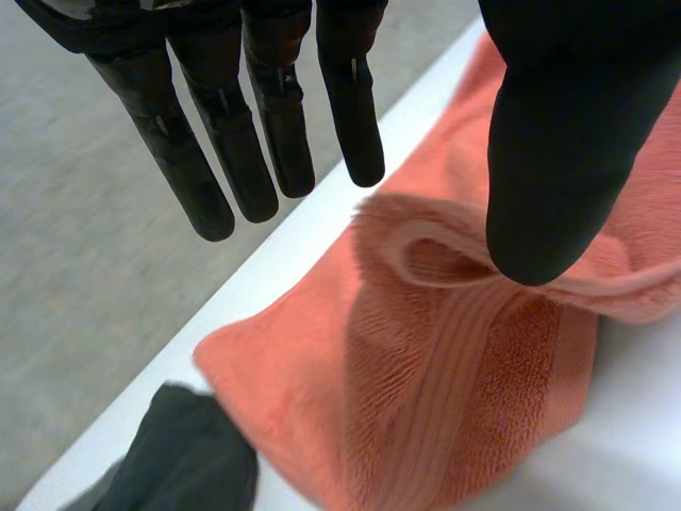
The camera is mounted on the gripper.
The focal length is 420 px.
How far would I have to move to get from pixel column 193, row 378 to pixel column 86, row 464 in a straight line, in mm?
181 millimetres.
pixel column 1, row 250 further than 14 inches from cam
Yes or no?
Yes.
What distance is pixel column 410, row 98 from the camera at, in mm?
751 millimetres.
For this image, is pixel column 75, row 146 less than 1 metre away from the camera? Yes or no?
Yes.
